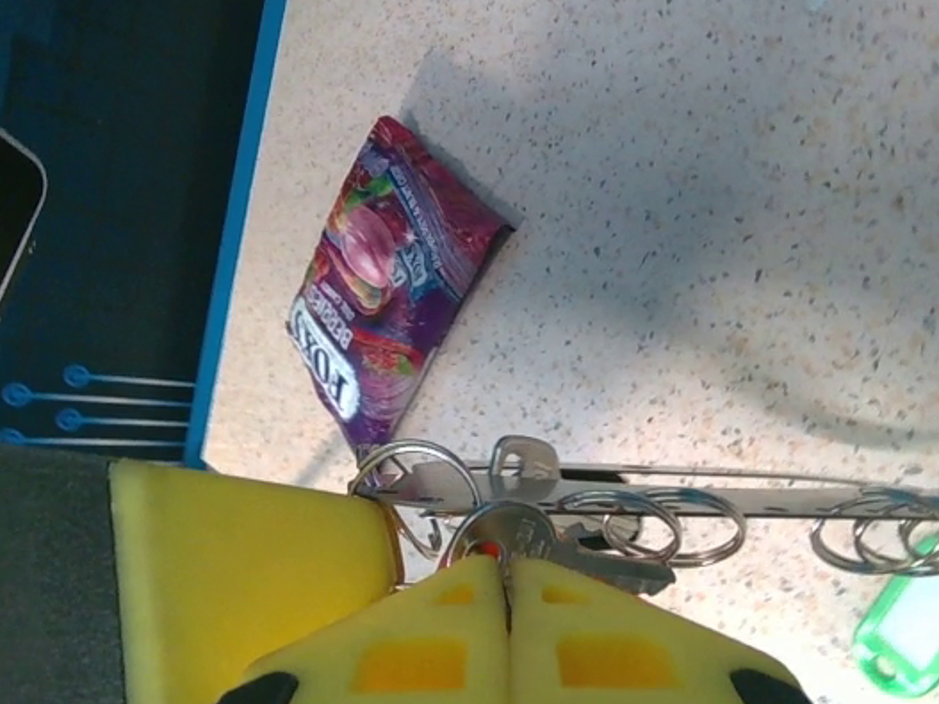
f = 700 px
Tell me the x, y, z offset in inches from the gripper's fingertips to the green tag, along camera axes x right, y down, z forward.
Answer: (4.4, 1.7, 3.7)
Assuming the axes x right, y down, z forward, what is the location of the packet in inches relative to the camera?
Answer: (-1.9, -1.8, 13.8)
